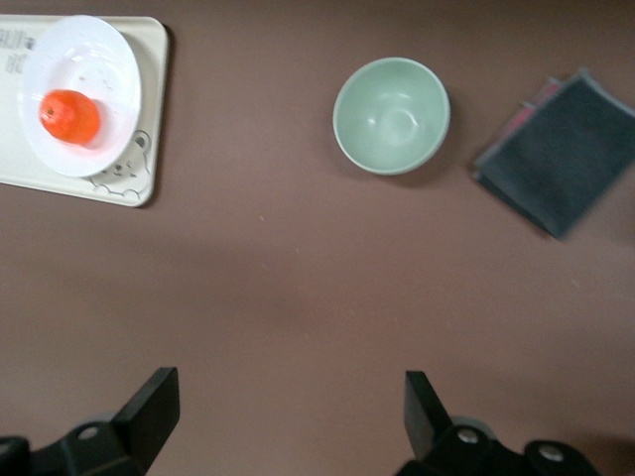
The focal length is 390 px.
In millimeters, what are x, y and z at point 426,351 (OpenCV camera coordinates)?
(126, 133, 455)

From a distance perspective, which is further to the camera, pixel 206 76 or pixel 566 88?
pixel 206 76

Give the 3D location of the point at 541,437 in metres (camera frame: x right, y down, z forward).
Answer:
(0.247, 0.221, 0.424)

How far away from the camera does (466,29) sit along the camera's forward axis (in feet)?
1.382

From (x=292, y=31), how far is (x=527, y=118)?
0.297m

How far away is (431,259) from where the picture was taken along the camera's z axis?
1.467 ft

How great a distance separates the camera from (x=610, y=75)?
1.263 ft

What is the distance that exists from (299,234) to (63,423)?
1.739ft

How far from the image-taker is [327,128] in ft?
1.553

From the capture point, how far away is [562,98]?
0.389m

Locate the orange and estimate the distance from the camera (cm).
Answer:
[68, 115], 52.0 cm

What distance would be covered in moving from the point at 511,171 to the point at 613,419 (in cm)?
28.5

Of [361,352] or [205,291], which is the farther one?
[205,291]

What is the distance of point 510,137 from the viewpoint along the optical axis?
0.400m

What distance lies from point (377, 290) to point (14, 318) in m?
0.631

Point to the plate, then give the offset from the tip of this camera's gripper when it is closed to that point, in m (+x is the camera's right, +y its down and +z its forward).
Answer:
(95,59), offset (-0.327, -0.330, 0.408)

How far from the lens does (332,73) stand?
467mm

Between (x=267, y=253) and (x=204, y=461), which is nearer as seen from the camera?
(x=267, y=253)

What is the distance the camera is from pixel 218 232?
0.527 m
